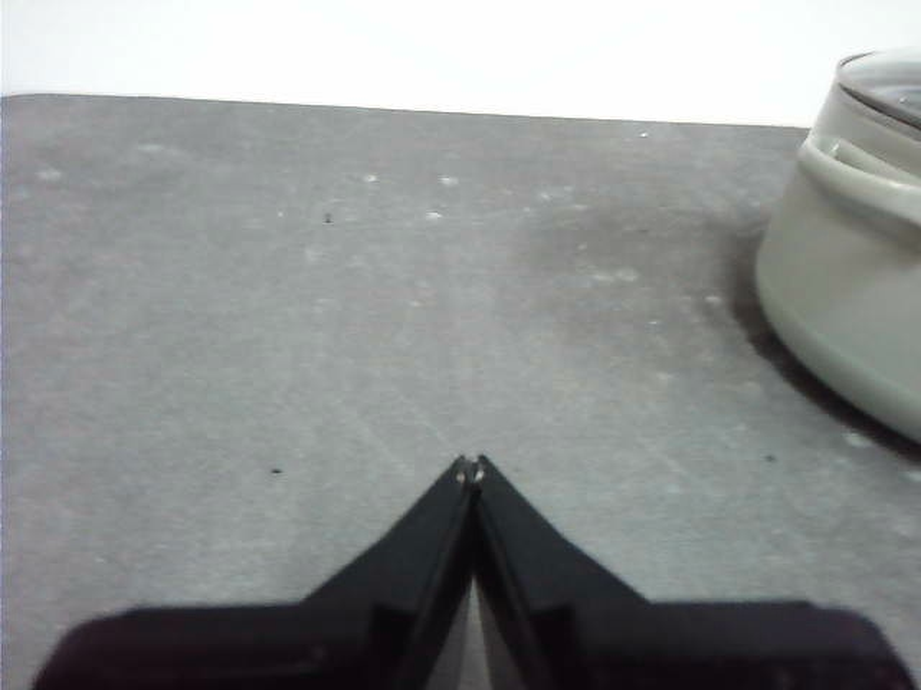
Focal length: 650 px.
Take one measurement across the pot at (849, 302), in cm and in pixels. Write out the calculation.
Actual size ≈ 17.6 cm
Edges: (837, 62), (837, 394)
Apparent size = 394 − 62 = 332 px
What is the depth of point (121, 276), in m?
0.383
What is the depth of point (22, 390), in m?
0.298
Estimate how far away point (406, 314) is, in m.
0.374
